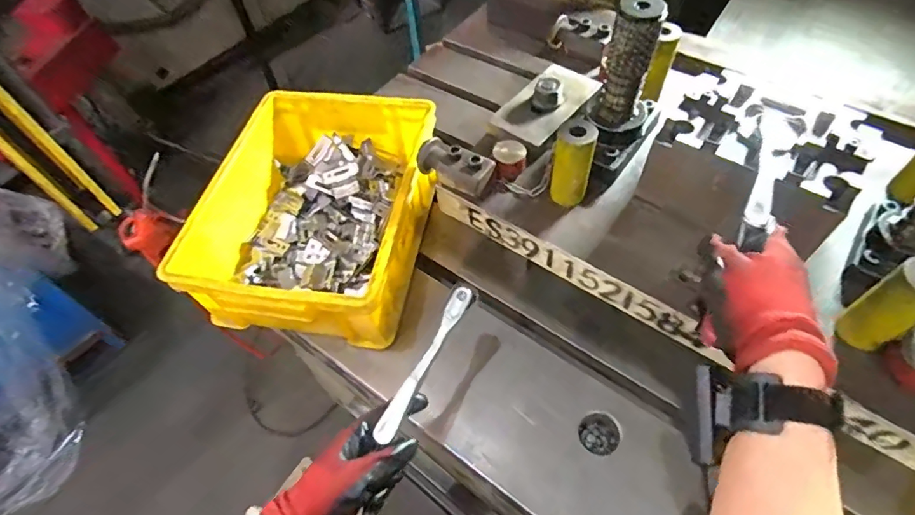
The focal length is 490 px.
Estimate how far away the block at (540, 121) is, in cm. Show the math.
Opposite edges: (489, 123), (601, 83)
Real size across the view ≈ 15.4 cm
Apparent size = sqrt((601 - 489)^2 + (123 - 83)^2) = 119 px
Distance from the camera = focal length * real size / apparent size = 490 * 15.4 / 119 = 63.4 cm
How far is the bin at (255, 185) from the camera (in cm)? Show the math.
Opposite edges: (158, 265), (415, 265)
Real size across the view ≈ 35.2 cm
Apparent size = 415 - 158 = 257 px
Distance from the camera = focal length * real size / apparent size = 490 * 35.2 / 257 = 67.1 cm
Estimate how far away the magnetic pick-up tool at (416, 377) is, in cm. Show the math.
Opposite edges: (468, 287), (376, 443)
Real size across the view ≈ 17.5 cm
Apparent size = sqrt((468 - 376)^2 + (443 - 287)^2) = 181 px
Distance from the camera = focal length * real size / apparent size = 490 * 17.5 / 181 = 47.4 cm
